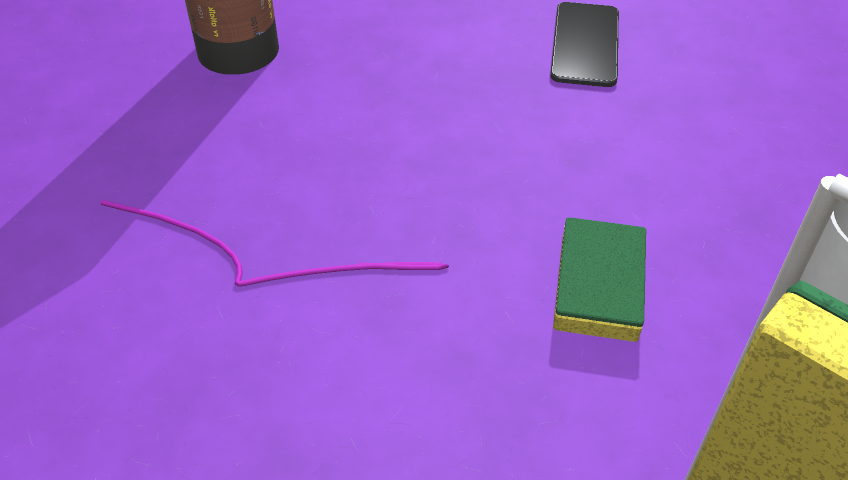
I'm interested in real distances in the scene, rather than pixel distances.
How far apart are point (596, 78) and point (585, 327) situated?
1.074 ft

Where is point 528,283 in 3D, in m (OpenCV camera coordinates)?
(0.088, 0.036, 0.746)

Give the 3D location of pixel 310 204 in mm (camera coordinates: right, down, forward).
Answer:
(-103, -32, 809)

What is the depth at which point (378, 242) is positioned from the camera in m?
0.777

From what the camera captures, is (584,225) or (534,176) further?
(534,176)

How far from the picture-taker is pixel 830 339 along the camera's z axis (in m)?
0.275

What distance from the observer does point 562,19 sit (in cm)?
99.4

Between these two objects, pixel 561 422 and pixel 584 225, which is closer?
pixel 561 422

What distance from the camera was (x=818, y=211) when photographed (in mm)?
266

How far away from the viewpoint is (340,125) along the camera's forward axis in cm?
88.3

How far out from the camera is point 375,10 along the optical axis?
3.348 feet

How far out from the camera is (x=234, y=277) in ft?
2.461

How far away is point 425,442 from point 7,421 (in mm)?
309

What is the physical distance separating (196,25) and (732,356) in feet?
1.981

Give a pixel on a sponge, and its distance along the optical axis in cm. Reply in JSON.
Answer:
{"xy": [601, 280], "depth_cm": 71.4}

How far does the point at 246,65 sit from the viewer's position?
93.4 centimetres

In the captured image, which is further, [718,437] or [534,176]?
[534,176]

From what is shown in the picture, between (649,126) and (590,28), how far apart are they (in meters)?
0.162
